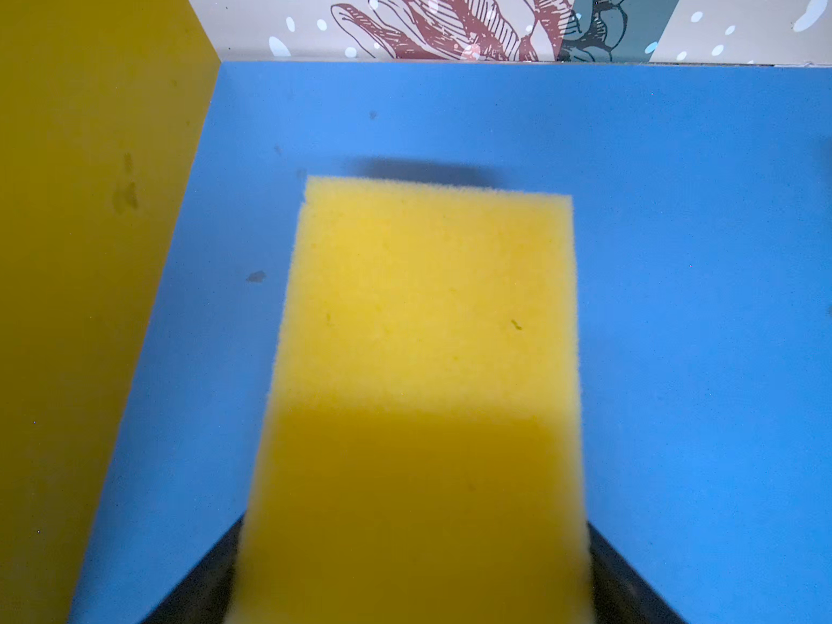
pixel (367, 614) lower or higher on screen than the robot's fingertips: lower
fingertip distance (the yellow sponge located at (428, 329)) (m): 0.05
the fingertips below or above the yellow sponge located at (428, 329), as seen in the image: below
